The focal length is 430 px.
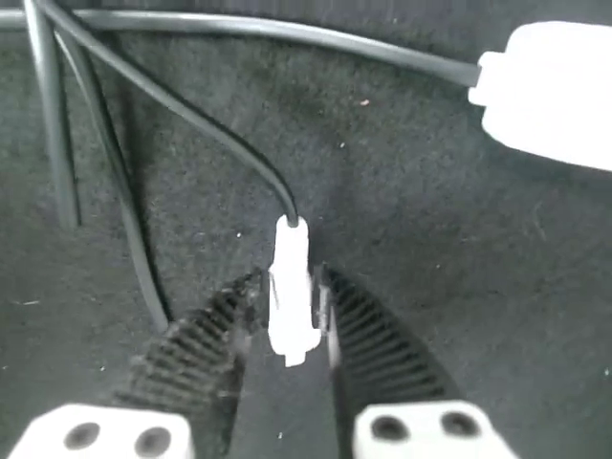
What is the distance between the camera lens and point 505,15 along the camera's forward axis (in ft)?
0.356

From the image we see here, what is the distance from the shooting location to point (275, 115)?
0.120 meters

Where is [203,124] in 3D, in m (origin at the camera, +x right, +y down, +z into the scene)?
(-0.026, -0.026, 0.115)

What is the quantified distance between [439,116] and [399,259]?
45 millimetres

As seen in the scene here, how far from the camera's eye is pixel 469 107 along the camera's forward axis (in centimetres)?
11.8

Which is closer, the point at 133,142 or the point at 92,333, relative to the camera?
the point at 133,142

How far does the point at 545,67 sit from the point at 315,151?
59 millimetres

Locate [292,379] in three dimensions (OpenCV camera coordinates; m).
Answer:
(-0.003, 0.056, 0.157)

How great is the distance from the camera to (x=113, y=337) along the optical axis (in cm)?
15.2

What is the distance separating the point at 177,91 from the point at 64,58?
30 mm

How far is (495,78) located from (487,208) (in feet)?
0.131

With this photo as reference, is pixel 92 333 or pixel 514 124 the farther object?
pixel 92 333

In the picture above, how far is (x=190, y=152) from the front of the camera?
0.409 feet

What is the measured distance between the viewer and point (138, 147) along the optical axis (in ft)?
0.408

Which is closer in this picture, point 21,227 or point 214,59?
point 214,59

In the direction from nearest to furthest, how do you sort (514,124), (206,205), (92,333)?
(514,124)
(206,205)
(92,333)

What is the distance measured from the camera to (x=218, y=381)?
88 mm

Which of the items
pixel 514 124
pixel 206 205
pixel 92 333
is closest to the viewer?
pixel 514 124

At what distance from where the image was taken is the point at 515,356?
150 millimetres

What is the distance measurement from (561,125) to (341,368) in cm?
7.6

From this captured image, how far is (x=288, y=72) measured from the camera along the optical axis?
11.5 cm

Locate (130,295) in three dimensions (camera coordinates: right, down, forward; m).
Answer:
(-0.056, 0.024, 0.145)

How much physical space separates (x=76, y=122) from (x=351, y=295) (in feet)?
0.296
